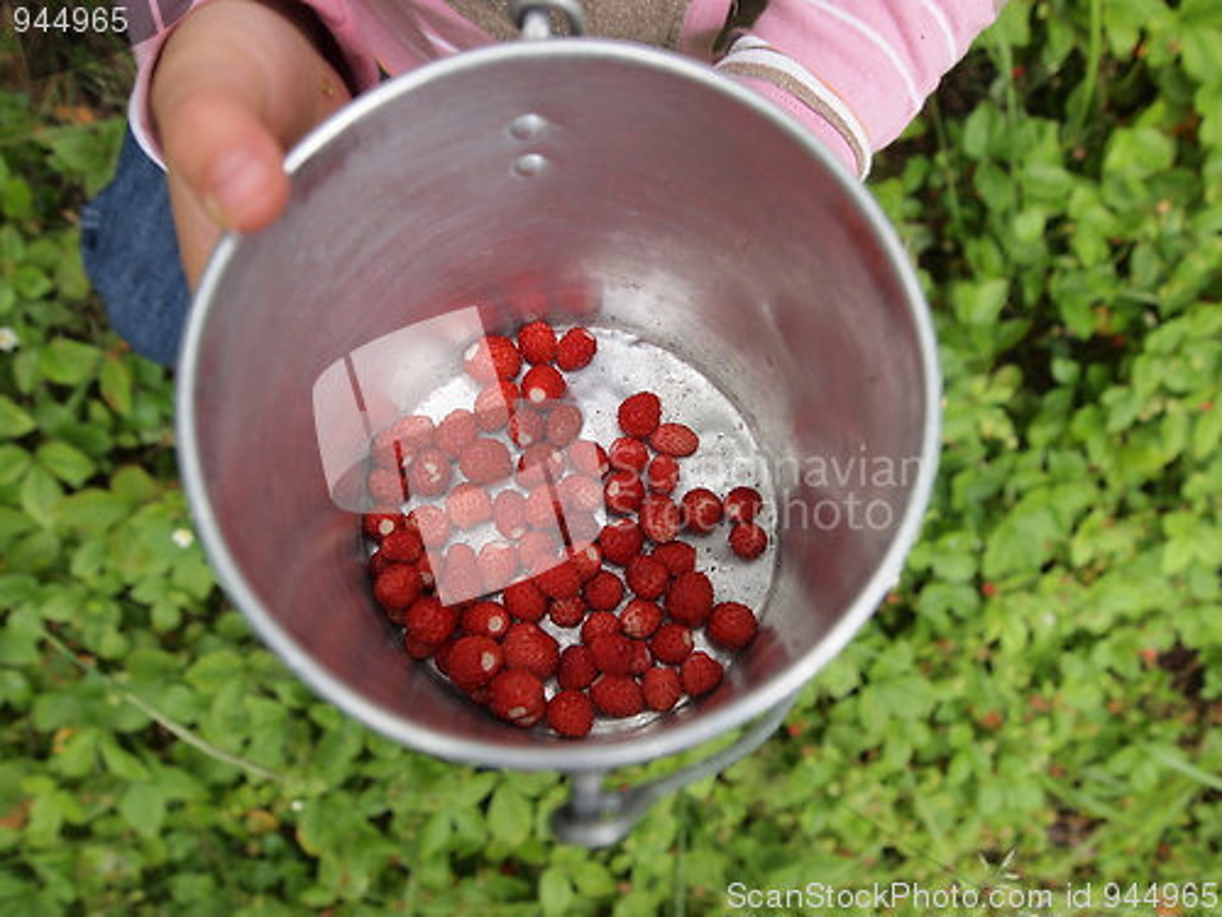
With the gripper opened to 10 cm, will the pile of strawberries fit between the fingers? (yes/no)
Yes.
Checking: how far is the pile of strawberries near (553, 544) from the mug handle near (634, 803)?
6.1 cm.
